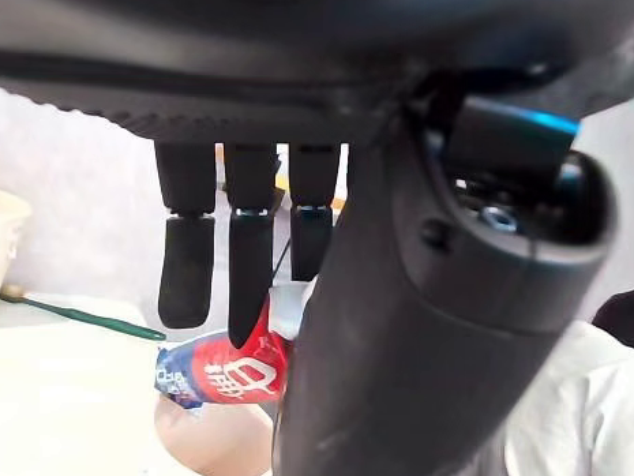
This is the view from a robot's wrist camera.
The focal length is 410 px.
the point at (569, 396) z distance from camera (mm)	686
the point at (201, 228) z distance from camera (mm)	140
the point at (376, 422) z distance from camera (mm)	77
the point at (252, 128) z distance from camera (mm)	64
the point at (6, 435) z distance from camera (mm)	329
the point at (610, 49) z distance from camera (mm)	51
